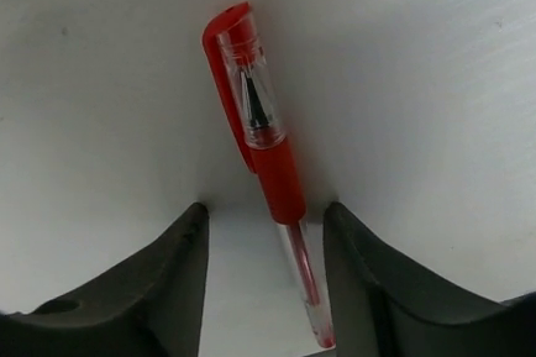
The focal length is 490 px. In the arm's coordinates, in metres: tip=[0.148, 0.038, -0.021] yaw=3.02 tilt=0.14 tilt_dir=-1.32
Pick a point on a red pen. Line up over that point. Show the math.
Red pen: at (232, 45)
Going straight down, the gripper lands at: (266, 211)
Error right in the picture ~ -0.006 m
Error up in the picture ~ 0.063 m
Picture right, in the arm's axes = (cos(yaw), sin(yaw)) = (cos(3.02), sin(3.02)) = (-0.993, 0.121)
Picture up, in the arm's axes = (-sin(yaw), cos(yaw)) = (-0.121, -0.993)
Move = error right * picture right + error up * picture up = -0.006 * (-0.993, 0.121) + 0.063 * (-0.121, -0.993) = (-0.002, -0.063) m
New position = tip + move = (0.148, 0.038) + (-0.002, -0.063) = (0.146, -0.025) m
Length of the move = sqrt((-0.002)**2 + (-0.063)**2) = 0.063 m
Lined up before the move (within 0.02 m)? 0.063 >= 0.02, so no
